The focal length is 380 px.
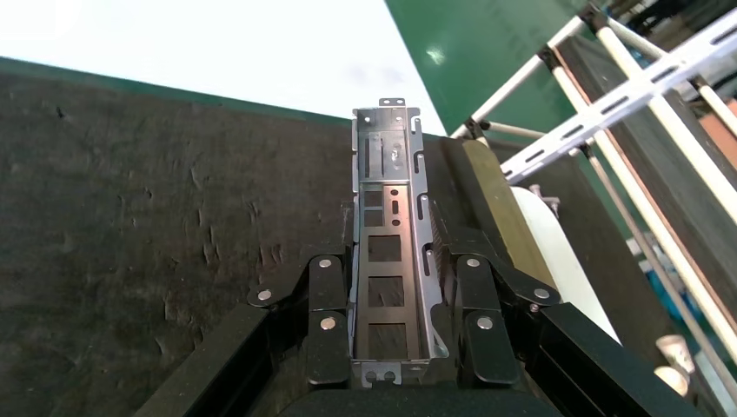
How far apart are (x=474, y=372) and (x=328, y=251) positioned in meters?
0.06

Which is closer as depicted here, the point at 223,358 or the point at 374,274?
the point at 223,358

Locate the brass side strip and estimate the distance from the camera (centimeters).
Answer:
(491, 186), 32.8 centimeters

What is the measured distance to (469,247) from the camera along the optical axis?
0.424ft

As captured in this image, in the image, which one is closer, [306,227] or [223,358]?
[223,358]

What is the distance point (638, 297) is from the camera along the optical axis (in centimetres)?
130.7

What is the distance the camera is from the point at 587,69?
843mm

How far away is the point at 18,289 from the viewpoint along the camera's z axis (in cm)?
13.5

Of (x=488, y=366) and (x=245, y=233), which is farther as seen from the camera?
(x=245, y=233)

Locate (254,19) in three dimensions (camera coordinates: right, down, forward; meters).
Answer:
(-0.137, -0.231, 0.448)

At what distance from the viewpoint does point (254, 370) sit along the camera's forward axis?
0.309ft

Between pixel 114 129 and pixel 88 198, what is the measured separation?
0.04 m

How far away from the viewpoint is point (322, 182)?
236mm

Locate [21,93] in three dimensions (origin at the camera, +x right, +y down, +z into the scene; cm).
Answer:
(-15.6, -5.4, 16.8)

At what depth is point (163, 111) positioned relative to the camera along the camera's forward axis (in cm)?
20.2

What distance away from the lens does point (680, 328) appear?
1.42 m

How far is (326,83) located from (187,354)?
401 mm

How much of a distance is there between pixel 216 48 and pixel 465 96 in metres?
1.59
